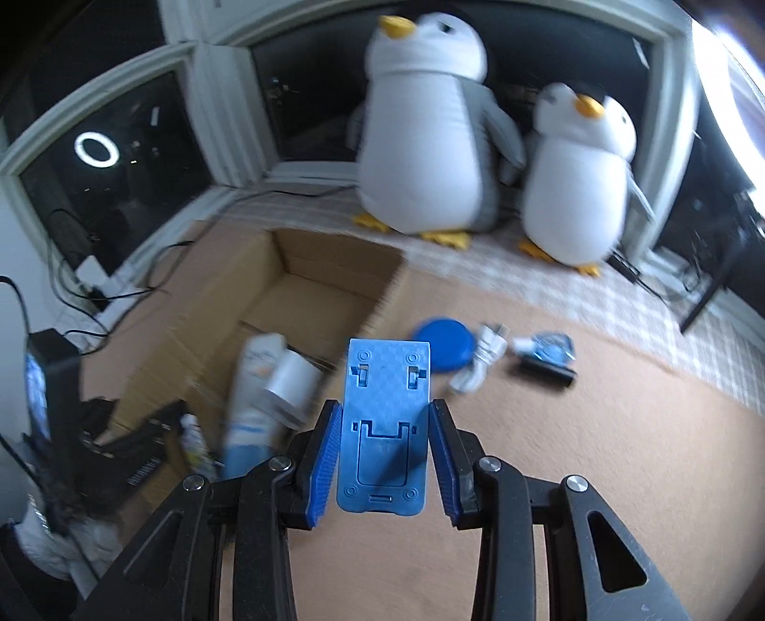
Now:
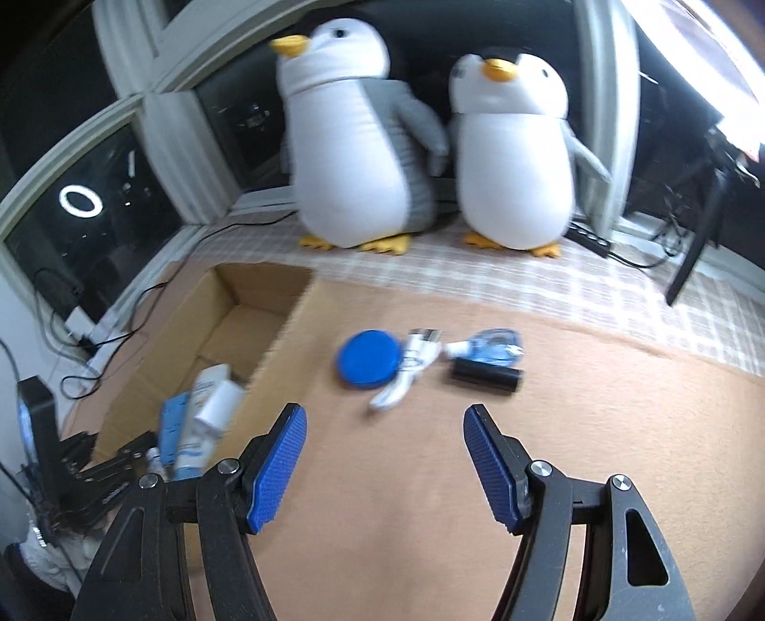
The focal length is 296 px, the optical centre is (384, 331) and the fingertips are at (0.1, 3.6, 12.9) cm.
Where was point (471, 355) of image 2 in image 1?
[535, 353]
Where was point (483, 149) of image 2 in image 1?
[557, 171]
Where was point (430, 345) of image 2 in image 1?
[499, 339]
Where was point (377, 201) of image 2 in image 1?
[451, 196]
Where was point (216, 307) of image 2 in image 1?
[266, 273]
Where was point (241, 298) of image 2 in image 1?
[292, 267]
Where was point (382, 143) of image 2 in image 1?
[467, 143]
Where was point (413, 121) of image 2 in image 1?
[498, 129]
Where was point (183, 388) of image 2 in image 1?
[223, 355]
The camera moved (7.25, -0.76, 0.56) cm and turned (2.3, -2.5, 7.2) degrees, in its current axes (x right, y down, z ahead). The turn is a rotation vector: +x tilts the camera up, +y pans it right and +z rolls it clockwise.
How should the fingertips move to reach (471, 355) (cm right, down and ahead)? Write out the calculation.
Same point in image 1: (535, 353)
Lens distortion: too large to triangulate
Depth by eye: about 21.1 cm
Right of the camera: about 6.4 cm
Down from the camera: about 1.8 cm
From the fingertips = (right, down, depth) - fingertips = (6.4, 1.8, 21.1) - (0.1, 3.6, 12.9) = (6.3, -1.8, 8.2) cm
Would closing now pinch that exact spot? no
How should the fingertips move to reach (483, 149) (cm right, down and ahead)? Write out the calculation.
Same point in image 1: (557, 171)
Lens distortion: too large to triangulate
Depth by eye: about 21.4 cm
Right of the camera: about 8.7 cm
Down from the camera: about -16.1 cm
From the fingertips = (right, down, depth) - fingertips = (8.7, -16.1, 21.4) - (0.1, 3.6, 12.9) = (8.6, -19.7, 8.5) cm
Would closing now pinch that exact spot? no
